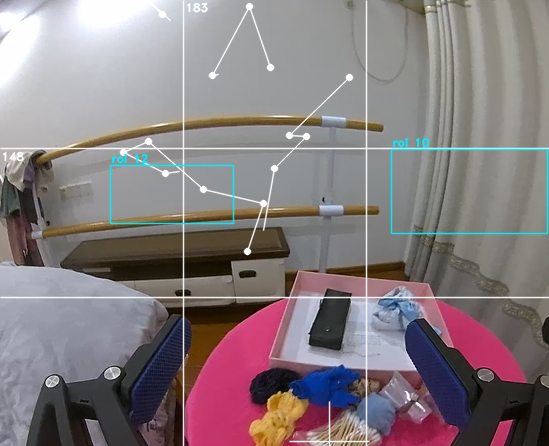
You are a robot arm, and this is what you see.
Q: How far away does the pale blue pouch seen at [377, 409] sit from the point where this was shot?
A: 0.8 ft
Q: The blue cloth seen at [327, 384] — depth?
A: 0.9 ft
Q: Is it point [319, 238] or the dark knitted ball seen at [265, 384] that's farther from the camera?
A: point [319, 238]
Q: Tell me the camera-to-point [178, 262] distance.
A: 4.5 ft
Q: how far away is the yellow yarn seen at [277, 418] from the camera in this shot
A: 0.8 ft
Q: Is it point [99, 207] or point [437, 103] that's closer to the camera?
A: point [437, 103]
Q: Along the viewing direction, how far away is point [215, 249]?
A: 4.6 ft
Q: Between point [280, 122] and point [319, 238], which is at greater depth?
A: point [319, 238]
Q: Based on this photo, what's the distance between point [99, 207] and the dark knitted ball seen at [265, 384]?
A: 5.7 ft
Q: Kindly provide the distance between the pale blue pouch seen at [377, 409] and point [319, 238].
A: 5.2 ft
